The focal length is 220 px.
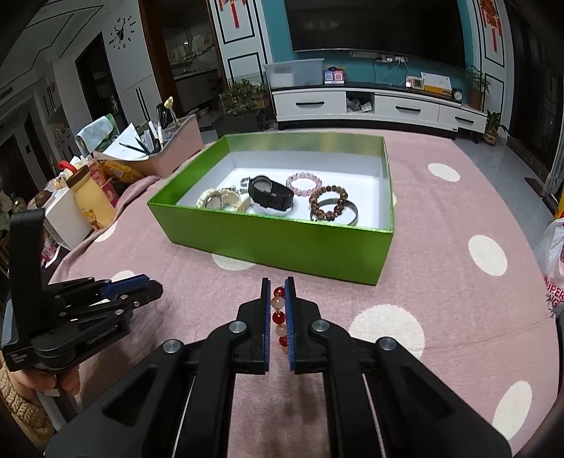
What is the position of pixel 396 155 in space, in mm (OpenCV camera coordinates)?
(236, -148, 373)

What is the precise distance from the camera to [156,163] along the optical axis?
0.431 metres

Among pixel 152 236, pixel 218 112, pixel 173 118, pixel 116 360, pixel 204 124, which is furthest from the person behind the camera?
pixel 218 112

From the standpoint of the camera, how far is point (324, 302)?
0.193 m

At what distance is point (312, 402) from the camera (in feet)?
0.418

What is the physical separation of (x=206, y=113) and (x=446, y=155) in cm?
363.2

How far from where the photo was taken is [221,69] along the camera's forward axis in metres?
1.689

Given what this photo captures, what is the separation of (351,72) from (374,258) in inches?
80.87

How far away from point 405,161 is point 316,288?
1.034 feet

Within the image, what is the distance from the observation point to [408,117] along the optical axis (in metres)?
1.399

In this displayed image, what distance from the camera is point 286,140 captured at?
1.095 feet

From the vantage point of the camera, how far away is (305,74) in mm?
1406

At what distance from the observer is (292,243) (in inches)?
7.42

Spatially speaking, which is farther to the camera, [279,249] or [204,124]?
[204,124]

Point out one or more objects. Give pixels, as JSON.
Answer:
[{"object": "pink bead bracelet", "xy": [304, 184]}, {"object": "brown bead bracelet", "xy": [329, 201]}, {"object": "black watch", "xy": [270, 193]}]

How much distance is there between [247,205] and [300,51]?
1923 millimetres

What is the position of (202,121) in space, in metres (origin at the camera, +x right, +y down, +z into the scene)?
(-1.150, -1.614, 2.818)

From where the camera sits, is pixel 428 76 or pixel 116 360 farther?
pixel 428 76
